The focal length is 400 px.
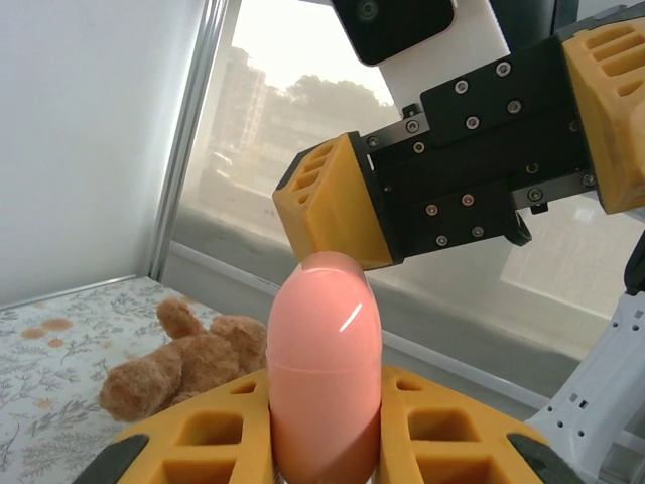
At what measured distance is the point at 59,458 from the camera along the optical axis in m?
0.404

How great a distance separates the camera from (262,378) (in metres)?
0.085

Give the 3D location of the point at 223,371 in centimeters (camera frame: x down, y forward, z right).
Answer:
(17.2, 52.7, -12.7)

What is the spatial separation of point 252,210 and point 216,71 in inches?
12.65

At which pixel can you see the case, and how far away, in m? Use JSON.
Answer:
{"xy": [324, 373], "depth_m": 0.063}

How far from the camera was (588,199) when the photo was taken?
0.694 m

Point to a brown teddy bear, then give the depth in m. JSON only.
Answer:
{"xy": [171, 363], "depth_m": 0.462}

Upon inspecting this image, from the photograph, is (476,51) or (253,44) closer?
(476,51)

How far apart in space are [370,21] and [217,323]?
53.1 cm

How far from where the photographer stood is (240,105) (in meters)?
0.871

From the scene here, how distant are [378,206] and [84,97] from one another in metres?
0.692

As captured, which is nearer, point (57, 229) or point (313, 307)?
point (313, 307)

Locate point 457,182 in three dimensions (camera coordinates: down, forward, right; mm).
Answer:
(-26, 171, 60)

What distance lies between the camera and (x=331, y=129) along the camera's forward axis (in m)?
0.817

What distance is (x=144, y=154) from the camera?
83.3 centimetres

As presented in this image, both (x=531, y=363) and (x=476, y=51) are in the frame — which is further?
(x=531, y=363)

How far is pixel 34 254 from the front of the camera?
27.20 inches

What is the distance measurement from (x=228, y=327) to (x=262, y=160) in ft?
1.381

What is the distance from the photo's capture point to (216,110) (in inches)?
34.99
